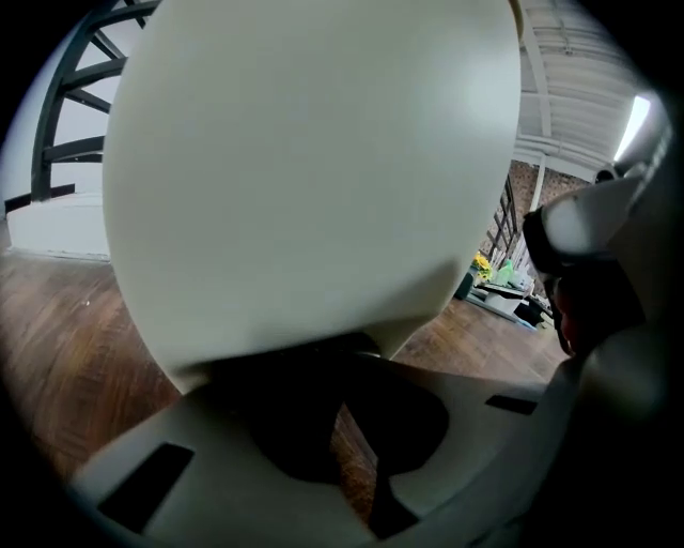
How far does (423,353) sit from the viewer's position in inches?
9.49

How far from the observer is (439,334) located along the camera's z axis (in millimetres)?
305

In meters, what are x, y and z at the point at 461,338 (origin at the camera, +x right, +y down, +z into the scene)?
(0.272, 0.152, 0.309)

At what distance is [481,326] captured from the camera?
1.283 ft

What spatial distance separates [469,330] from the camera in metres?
0.354

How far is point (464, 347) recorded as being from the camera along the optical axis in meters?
0.282

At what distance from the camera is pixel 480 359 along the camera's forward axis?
25.2 cm

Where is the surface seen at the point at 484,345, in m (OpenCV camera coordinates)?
(0.349, 0.179, 0.303)

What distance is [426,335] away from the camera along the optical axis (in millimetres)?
293

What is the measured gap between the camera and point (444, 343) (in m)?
0.282

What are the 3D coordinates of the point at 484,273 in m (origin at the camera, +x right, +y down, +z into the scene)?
(0.865, 0.004, 0.803)

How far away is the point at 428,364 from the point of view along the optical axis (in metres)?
0.220
